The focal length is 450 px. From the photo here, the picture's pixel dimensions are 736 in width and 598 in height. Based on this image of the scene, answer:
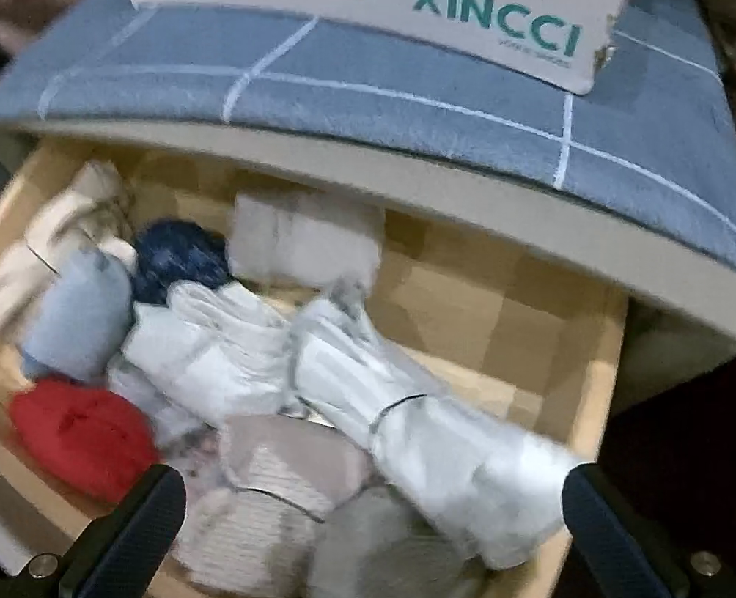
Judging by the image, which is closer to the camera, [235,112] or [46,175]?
[235,112]

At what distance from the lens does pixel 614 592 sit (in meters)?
0.067

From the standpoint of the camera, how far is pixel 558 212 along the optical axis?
0.139 m

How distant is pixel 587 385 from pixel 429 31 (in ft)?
0.543

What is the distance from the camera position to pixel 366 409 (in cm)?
19.4

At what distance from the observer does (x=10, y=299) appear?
0.225 meters

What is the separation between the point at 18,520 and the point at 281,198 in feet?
0.724

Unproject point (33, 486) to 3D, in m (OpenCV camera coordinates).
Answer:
(-0.175, 0.092, 0.172)

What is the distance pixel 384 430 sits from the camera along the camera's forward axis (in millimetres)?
184

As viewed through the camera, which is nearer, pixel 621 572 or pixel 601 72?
pixel 621 572

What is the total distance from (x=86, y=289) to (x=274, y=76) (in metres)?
0.179

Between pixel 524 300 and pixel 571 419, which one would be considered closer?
pixel 571 419

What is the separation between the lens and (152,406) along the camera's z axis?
23.3 centimetres

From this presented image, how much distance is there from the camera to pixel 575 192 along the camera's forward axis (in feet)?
0.445

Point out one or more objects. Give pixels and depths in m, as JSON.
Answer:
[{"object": "long white roll", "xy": [429, 426], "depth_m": 0.170}, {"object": "blue checked cloth", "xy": [377, 111], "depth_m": 0.150}, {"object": "light blue roll", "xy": [84, 316], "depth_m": 0.240}, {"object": "beige roll", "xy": [267, 500], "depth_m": 0.189}, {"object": "red roll", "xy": [84, 434], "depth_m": 0.173}, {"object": "drawer", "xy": [590, 426], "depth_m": 0.170}]

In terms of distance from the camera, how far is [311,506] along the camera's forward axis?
19.1cm

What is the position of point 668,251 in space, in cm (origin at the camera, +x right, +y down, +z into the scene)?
(10.1, -1.8, 12.9)

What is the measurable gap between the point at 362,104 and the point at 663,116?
12.6cm
